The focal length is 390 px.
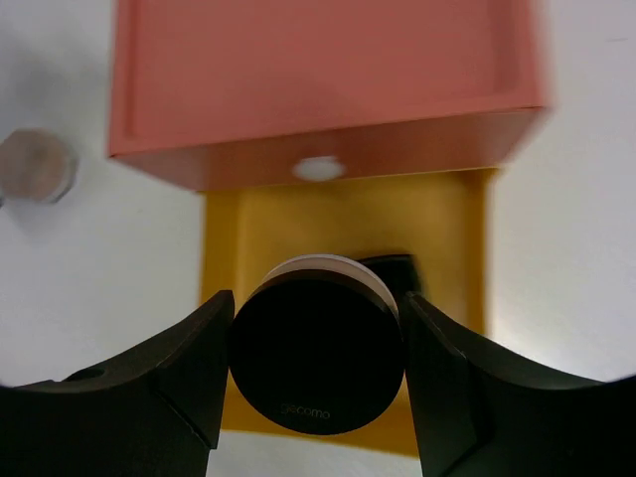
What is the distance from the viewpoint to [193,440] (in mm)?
95

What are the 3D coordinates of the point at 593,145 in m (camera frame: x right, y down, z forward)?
(0.181, -0.066, 0.261)

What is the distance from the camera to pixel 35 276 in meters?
0.356

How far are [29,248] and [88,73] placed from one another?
17.5 cm

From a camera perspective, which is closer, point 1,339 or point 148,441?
point 148,441

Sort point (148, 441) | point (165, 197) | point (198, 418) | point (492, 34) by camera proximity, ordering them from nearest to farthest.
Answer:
point (148, 441)
point (198, 418)
point (492, 34)
point (165, 197)

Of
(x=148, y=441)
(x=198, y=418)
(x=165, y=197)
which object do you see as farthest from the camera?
(x=165, y=197)

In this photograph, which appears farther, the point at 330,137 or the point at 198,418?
the point at 330,137

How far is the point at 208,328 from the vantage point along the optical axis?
4.28 inches

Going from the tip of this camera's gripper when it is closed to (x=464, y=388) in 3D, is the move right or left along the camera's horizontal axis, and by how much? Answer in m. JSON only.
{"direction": "right", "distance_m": 0.032}

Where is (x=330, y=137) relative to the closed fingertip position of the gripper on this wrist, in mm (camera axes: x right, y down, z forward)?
(5, -63, 5)

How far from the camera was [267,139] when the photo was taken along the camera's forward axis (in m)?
0.156

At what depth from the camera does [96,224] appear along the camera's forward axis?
1.137ft

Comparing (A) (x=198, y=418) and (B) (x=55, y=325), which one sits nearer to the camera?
(A) (x=198, y=418)

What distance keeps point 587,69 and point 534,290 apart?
0.158 metres

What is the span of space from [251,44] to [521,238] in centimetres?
20.9

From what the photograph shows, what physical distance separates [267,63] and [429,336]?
0.126m

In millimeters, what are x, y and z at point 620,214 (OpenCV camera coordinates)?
(193, -19, 253)

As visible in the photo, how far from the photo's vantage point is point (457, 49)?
144 millimetres

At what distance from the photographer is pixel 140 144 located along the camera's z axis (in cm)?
16.9

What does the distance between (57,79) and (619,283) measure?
504 millimetres

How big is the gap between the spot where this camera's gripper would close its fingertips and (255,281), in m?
0.163

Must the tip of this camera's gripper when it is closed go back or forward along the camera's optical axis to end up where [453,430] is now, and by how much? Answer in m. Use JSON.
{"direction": "back", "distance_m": 0.061}

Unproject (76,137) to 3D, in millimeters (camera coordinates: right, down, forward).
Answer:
(-234, -99, 363)

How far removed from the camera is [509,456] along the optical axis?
64 mm

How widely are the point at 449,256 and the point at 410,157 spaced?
0.388ft

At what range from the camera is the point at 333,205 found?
11.67 inches
